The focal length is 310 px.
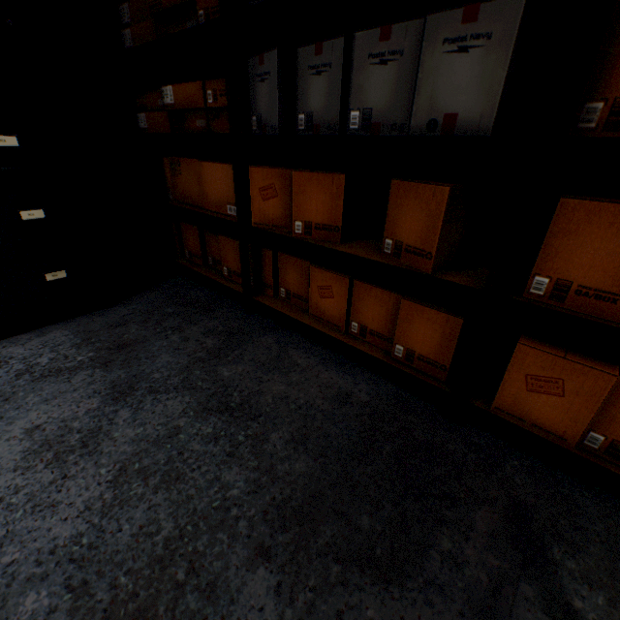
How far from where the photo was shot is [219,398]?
1.26 m

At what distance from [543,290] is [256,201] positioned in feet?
4.07

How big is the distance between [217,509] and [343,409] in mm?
554

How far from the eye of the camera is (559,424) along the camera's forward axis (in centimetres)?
96

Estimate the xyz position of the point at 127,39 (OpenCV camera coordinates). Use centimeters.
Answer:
(-109, -161, 185)

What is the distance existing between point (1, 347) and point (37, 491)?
3.30 ft

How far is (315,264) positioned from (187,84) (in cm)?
118

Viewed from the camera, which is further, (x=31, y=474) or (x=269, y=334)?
(x=269, y=334)

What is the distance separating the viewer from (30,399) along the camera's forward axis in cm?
123

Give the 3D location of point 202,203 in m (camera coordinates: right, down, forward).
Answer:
(-0.67, -0.66, 1.94)

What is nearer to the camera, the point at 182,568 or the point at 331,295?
the point at 182,568

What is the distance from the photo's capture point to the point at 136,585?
2.39 ft

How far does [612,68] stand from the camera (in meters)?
0.68

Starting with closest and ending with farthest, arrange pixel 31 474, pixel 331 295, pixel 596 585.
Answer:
pixel 596 585 < pixel 31 474 < pixel 331 295

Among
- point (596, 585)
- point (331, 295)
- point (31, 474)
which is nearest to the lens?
point (596, 585)

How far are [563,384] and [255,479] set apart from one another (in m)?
0.97

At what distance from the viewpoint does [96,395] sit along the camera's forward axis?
1259 mm

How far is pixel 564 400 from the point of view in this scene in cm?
93

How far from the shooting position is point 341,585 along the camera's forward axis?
2.42ft

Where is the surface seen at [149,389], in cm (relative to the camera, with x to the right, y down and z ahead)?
(-67, 33, 130)

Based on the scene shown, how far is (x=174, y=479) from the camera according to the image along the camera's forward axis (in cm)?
96

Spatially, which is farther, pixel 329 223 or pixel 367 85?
pixel 329 223

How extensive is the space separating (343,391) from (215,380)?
0.56 meters
